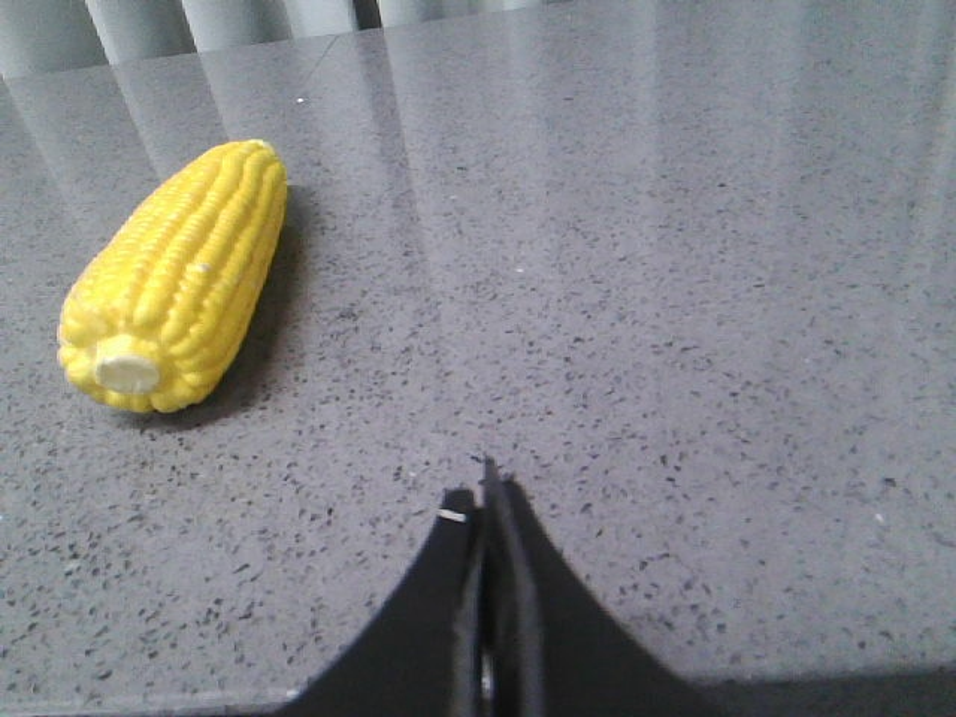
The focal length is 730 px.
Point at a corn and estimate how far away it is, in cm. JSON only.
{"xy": [157, 312], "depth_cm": 20.9}
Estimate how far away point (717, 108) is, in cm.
39.1
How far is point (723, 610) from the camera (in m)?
0.15
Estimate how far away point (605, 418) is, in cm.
20.5
